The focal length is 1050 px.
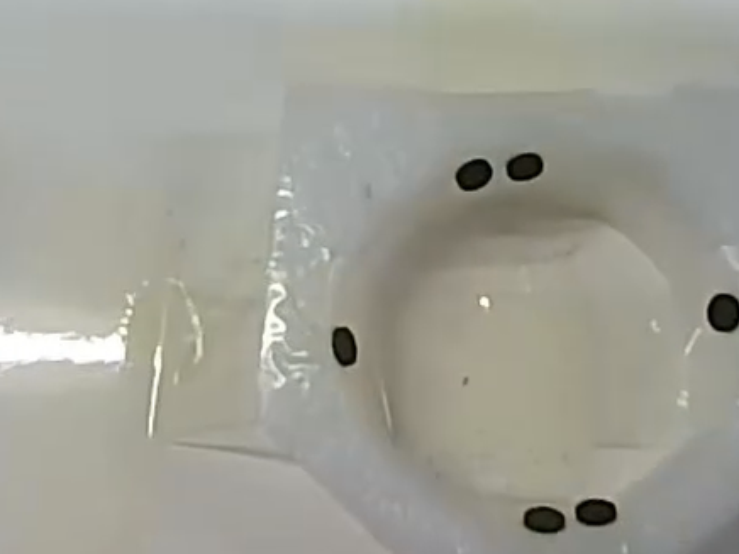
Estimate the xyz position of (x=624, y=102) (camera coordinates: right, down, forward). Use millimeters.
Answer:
(73, -50, 296)

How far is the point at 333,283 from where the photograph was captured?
0.917 feet

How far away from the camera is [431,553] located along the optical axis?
0.871 ft

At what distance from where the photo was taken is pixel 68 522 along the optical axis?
301 mm

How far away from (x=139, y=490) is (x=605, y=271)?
0.15 m

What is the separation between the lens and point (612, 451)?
30.1 cm

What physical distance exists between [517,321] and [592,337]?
23mm

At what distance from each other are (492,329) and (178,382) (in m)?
0.09

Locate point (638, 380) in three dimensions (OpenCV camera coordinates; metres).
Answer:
(0.078, 0.030, 0.306)

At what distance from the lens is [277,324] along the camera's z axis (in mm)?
278

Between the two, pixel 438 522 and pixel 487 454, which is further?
pixel 487 454

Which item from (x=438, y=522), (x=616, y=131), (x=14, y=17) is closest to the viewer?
(x=438, y=522)

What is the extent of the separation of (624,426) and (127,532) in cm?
14.3

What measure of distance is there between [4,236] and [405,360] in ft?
0.41

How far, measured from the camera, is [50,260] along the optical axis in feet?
1.05

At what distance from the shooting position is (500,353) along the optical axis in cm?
31.3

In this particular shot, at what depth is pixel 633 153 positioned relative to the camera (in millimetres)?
294

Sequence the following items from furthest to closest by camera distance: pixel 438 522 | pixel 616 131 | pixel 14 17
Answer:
pixel 14 17 > pixel 616 131 > pixel 438 522

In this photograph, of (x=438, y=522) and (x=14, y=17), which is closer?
(x=438, y=522)

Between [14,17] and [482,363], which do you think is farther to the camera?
[14,17]

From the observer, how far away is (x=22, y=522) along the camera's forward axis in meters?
0.30

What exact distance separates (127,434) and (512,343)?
115 millimetres

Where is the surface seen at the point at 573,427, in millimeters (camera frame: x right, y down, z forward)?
(59, 44, 306)
